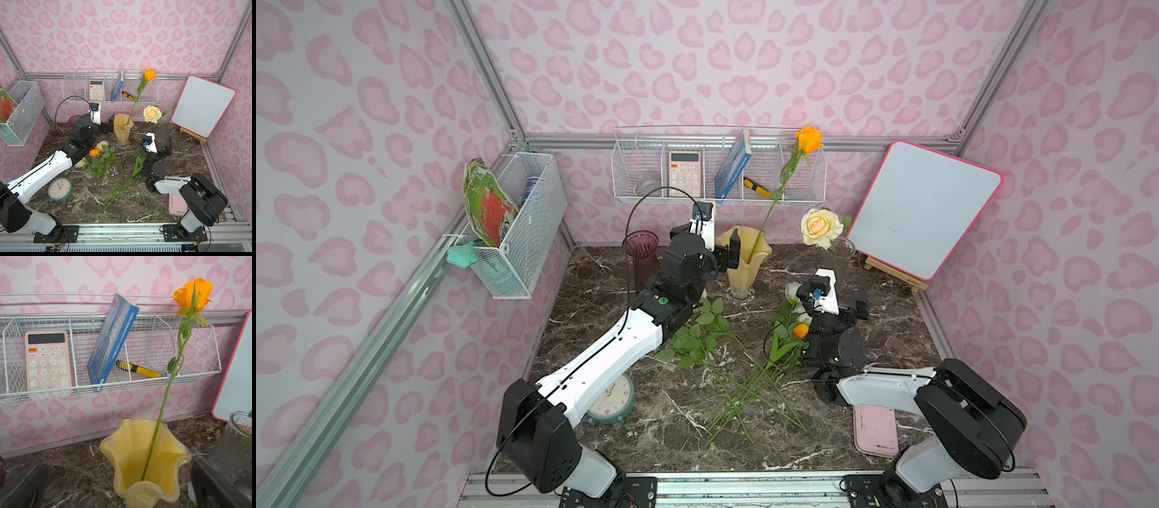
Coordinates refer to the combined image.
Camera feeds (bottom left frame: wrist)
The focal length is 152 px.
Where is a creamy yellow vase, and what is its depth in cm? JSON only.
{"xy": [144, 457], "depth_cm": 33.1}
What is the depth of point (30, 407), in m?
0.468
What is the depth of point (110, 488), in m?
0.417
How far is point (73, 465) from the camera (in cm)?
46.9
